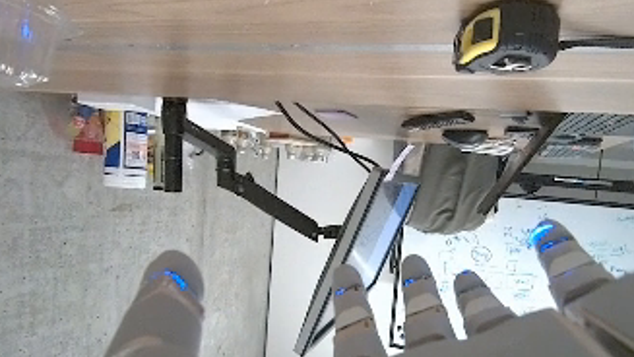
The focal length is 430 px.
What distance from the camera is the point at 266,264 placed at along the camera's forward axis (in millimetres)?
2609

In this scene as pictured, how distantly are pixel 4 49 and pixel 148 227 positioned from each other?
1.44 m

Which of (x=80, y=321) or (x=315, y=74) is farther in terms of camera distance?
(x=80, y=321)

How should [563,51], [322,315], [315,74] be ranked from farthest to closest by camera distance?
[322,315] > [315,74] > [563,51]

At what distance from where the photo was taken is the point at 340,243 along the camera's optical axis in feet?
2.59

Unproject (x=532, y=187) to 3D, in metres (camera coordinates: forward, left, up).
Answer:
(1.998, -1.029, -0.045)

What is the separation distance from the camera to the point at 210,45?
48.4 cm

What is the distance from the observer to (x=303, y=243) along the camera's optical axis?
2587mm

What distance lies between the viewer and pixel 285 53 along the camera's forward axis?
47.8 centimetres

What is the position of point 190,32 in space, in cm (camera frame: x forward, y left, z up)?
(45.3, 12.3, 12.9)

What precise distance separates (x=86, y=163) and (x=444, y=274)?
5.380 feet

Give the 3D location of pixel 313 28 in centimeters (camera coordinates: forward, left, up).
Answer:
(40.0, 0.2, 11.9)

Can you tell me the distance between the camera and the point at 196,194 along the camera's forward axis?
1900 millimetres

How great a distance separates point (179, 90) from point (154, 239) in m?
1.03

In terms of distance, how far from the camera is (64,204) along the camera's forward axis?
129.3cm

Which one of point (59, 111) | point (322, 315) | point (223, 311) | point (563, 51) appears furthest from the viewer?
point (223, 311)

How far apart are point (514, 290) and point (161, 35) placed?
6.678ft

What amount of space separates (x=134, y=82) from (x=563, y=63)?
0.62 metres

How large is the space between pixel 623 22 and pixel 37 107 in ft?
4.36

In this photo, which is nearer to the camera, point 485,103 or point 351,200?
point 485,103

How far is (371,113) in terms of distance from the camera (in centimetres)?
100.1

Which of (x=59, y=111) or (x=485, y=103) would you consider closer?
(x=485, y=103)

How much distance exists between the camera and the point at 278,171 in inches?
105.90
